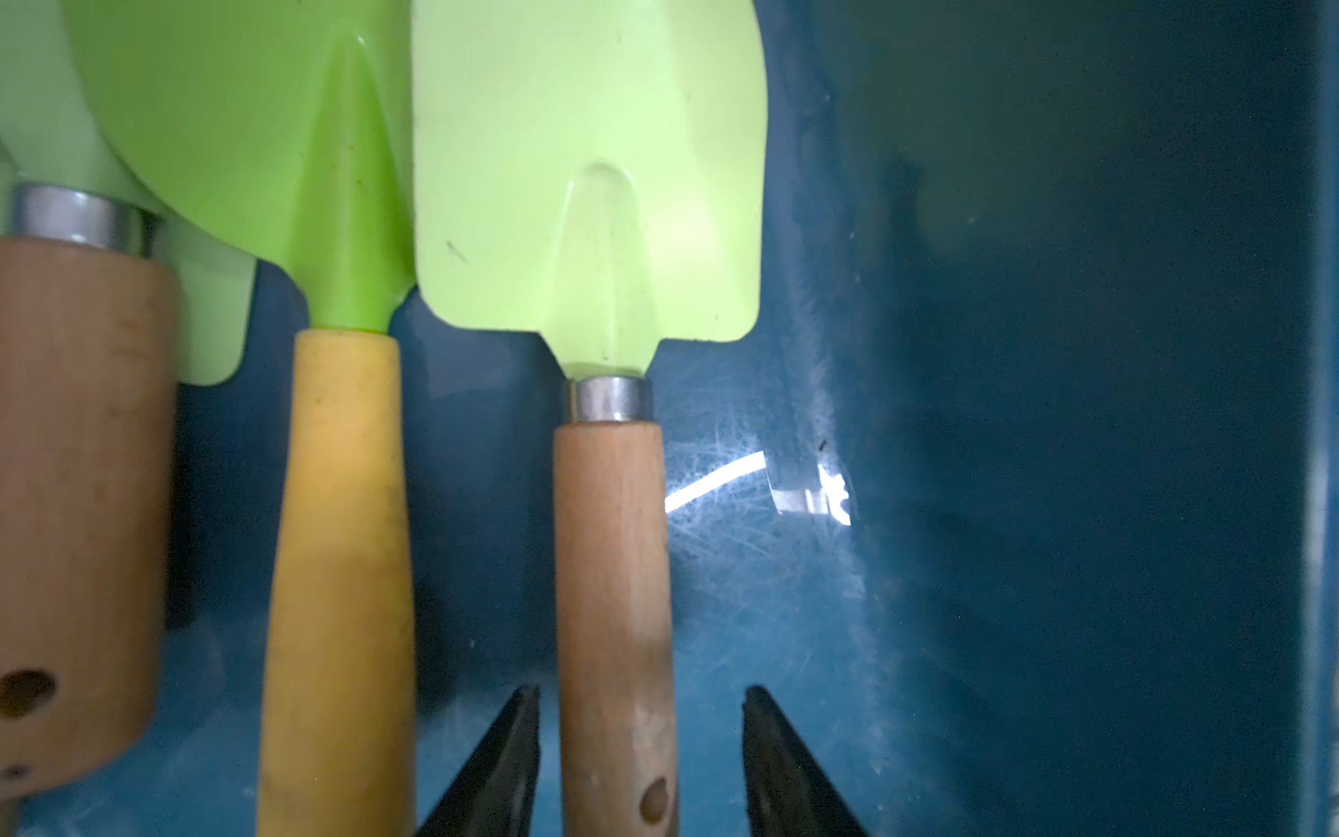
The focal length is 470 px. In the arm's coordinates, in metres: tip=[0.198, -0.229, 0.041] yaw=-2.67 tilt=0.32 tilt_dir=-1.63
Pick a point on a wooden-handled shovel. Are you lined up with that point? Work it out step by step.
Wooden-handled shovel: at (612, 566)
Going straight down, the gripper lands at: (650, 670)
Error right in the image ≈ -0.007 m
Error up in the image ≈ 0.023 m
Image right, in the arm's axes = (cos(yaw), sin(yaw)) = (cos(-2.67), sin(-2.67)) = (-0.891, -0.454)
Image up, in the arm's axes = (-sin(yaw), cos(yaw)) = (0.454, -0.891)
Move = error right × image right + error up × image up = -0.007 × (-0.891, -0.454) + 0.023 × (0.454, -0.891) = (0.017, -0.017) m
New position = tip + move = (0.198, -0.229) + (0.017, -0.017) = (0.215, -0.246) m
Distance to move = √(0.017² + (-0.017)²) = 0.024 m
Lined up (within 0.02 m)? 0.024 ≥ 0.02, so no
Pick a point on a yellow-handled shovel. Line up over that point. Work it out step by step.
Yellow-handled shovel: at (333, 579)
Going straight down, the gripper lands at: (650, 670)
Error right in the image ≈ -0.055 m
Error up in the image ≈ 0.026 m
Image right, in the arm's axes = (cos(yaw), sin(yaw)) = (cos(-2.67), sin(-2.67)) = (-0.891, -0.454)
Image up, in the arm's axes = (-sin(yaw), cos(yaw)) = (0.454, -0.891)
Move = error right × image right + error up × image up = -0.055 × (-0.891, -0.454) + 0.026 × (0.454, -0.891) = (0.061, 0.002) m
New position = tip + move = (0.198, -0.229) + (0.061, 0.002) = (0.259, -0.227) m
Distance to move = √(0.061² + 0.002²) = 0.061 m
Lined up before moving (within 0.02 m)? 0.061 ≥ 0.02, so no
